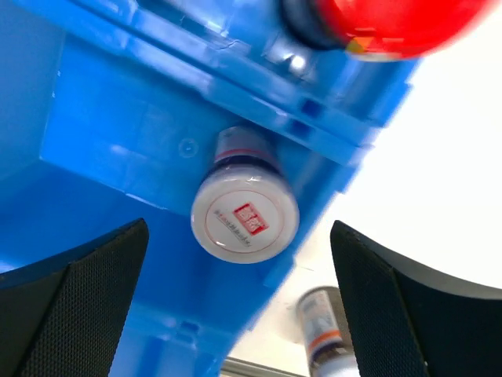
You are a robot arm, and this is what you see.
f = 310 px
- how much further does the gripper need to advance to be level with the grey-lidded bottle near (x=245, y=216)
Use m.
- 0.017 m from the fingertips.
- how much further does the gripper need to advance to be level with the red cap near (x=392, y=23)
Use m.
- 0.020 m from the fingertips.
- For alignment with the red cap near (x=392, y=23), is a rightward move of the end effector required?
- Yes.
